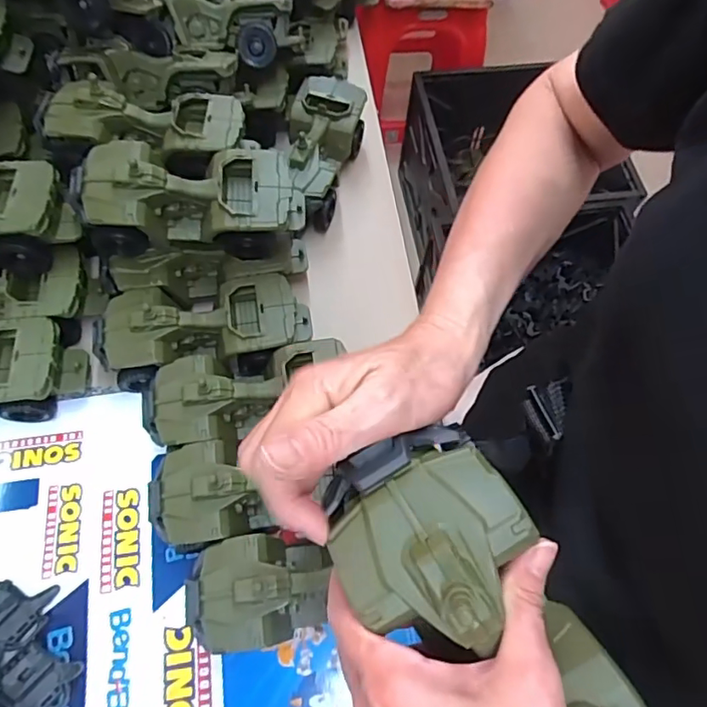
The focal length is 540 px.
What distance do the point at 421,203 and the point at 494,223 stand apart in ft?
3.56

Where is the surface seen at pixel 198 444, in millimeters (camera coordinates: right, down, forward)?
(-128, 75, 447)

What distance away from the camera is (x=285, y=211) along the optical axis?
0.47 m

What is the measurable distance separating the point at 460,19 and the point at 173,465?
47.71 inches

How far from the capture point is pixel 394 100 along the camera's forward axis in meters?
1.67

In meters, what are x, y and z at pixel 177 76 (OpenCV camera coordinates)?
(-0.175, -0.276, 0.539)

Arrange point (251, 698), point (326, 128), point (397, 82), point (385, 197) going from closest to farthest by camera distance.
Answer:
point (251, 698), point (326, 128), point (385, 197), point (397, 82)

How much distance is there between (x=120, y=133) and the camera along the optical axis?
496 millimetres

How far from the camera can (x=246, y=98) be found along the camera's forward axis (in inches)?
23.01

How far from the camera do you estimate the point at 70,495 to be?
0.49 meters

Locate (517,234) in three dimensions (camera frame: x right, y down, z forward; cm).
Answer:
(9.0, -6.6, 29.8)

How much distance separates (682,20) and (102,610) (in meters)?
0.54

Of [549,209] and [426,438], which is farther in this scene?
[549,209]

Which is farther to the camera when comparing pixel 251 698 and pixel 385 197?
pixel 385 197

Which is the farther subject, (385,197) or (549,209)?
(385,197)

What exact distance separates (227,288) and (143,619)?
0.29 metres

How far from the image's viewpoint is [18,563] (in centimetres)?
46.0

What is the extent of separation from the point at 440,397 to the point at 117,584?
0.37 meters

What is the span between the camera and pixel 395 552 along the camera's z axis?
0.22 metres

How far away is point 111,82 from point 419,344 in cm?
47.0

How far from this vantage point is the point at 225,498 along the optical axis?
42.7 cm

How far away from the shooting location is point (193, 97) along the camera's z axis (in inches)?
20.28

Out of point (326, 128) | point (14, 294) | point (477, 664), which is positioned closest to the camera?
point (477, 664)
